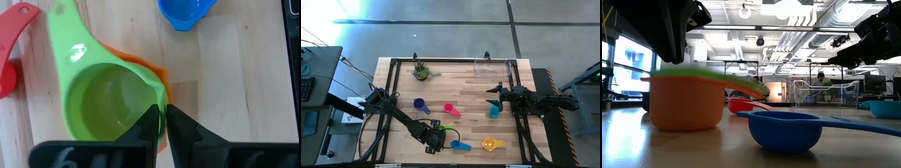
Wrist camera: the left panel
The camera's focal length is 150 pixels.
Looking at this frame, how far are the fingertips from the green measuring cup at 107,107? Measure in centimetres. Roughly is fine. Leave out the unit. 6
